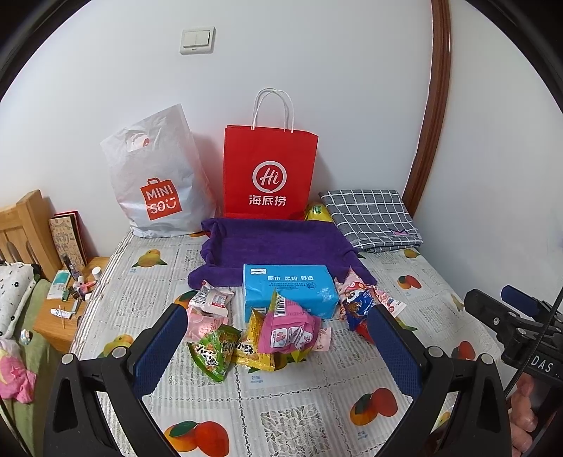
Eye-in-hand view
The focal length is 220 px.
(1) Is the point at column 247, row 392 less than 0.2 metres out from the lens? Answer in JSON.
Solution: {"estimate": false}
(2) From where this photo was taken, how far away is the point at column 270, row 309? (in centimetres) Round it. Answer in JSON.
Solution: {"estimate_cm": 29}
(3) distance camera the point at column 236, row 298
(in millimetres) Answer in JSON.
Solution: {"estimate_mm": 383}
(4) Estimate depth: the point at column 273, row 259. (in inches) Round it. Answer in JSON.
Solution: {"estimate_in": 19}
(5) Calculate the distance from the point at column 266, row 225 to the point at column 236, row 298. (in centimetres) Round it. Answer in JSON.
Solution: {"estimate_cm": 25}
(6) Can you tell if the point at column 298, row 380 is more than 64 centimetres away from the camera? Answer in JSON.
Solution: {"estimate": false}
